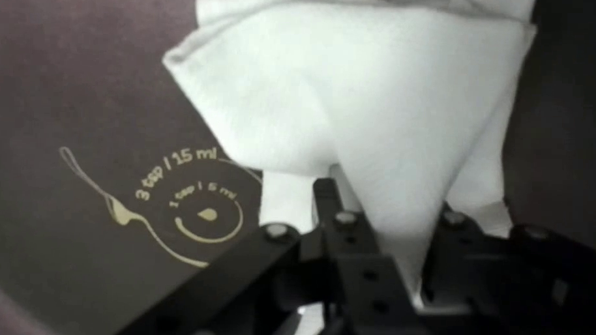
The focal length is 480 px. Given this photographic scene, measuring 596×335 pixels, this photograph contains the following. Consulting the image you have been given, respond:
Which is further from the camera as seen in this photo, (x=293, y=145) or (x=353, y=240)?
(x=293, y=145)

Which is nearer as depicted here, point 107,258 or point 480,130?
point 480,130

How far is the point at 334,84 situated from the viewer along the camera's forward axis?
14.9 cm

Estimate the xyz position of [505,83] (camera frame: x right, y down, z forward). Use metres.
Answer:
(0.062, -0.025, 0.145)

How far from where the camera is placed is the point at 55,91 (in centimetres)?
18.0

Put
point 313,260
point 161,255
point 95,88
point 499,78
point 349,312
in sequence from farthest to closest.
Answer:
1. point 161,255
2. point 95,88
3. point 499,78
4. point 313,260
5. point 349,312

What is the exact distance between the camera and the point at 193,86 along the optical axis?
15.5cm

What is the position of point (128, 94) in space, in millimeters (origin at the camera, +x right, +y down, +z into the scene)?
(-66, -28, 181)

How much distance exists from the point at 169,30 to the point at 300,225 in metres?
0.086

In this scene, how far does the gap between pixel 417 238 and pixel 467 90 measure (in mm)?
46

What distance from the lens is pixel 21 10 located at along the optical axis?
0.539 ft

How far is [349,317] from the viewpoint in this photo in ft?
0.293

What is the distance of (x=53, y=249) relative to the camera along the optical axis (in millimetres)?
221

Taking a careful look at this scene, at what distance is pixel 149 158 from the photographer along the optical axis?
0.195 metres

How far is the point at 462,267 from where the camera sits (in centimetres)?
11.5

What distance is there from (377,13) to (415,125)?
0.035m

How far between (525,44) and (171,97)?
0.123 metres

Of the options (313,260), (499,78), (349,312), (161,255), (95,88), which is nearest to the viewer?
(349,312)

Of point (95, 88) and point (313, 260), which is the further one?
point (95, 88)

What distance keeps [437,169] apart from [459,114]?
1.8cm

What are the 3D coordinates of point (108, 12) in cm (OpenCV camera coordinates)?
(-6.7, -5.5, 16.5)

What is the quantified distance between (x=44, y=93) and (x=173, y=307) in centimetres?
12.8

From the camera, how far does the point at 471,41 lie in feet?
0.455
